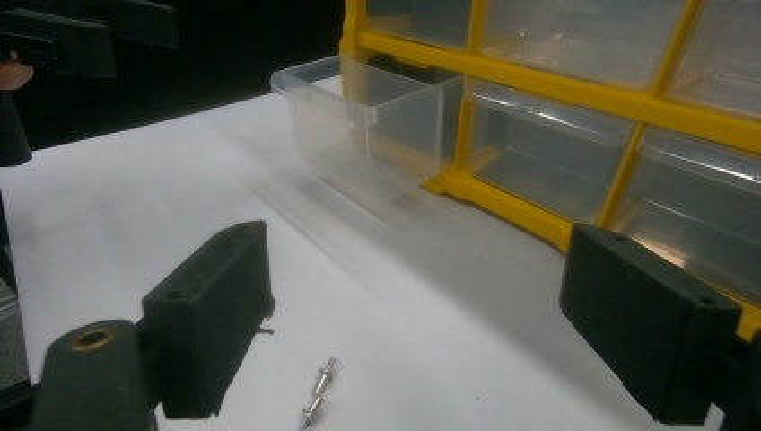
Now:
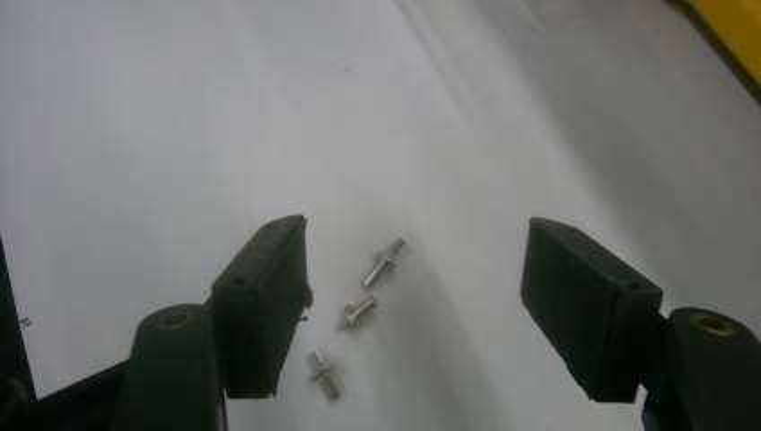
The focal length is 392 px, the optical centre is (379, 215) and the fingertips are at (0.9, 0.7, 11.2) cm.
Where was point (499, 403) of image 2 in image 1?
out of view
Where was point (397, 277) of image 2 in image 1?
[336, 385]
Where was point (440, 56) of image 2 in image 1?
[341, 256]
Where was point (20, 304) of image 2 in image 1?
out of view
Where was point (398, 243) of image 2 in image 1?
[332, 360]
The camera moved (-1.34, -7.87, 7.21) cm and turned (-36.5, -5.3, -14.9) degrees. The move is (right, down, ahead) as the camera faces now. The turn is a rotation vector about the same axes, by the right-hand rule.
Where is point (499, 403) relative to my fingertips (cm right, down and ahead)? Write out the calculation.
Match in image 1: out of view, so can't triangulate
Depth by eye: about 13.6 cm
Right of the camera = (x - centre x) * depth / focal length = (499 - 379) * 13.6 / 392 = 4.2 cm
Down from the camera = (y - centre y) * depth / focal length = (403 - 215) * 13.6 / 392 = 6.5 cm
From the fingertips = (right, down, depth) - fingertips = (4.2, 6.5, 13.6) - (0.9, 0.7, 11.2) = (3.3, 5.8, 2.4) cm
Between the fingers? no
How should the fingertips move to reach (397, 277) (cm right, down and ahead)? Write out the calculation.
Match in image 1: (336, 385)
Lens distortion: small
With the camera's turn undone = (336, 385) rotated by (36.5, 5.3, 14.9) degrees = (367, 115)
Parallax in y = 115 - 277 = -162 px
Pixels from centre = 115 - 215 = -100 px
Depth = (focal length * move down - pixels from centre * move ahead) / parallax = (392 * (-7.87) - (-100) * 7.21) / (-162) = (-3085.04 - (-721)) / (-162) = -2364.04 / (-162) = 14.6 cm
Right of the camera = (x - centre x) * depth / focal length = (397 - 379) * 14.6 / 392 = 0.7 cm
Down from the camera = (y - centre y) * depth / focal length = (277 - 215) * 14.6 / 392 = 2.3 cm
From the fingertips = (right, down, depth) - fingertips = (0.7, 2.3, 14.6) - (0.9, 0.7, 11.2) = (-0.2, 1.6, 3.4) cm
Between the fingers? no
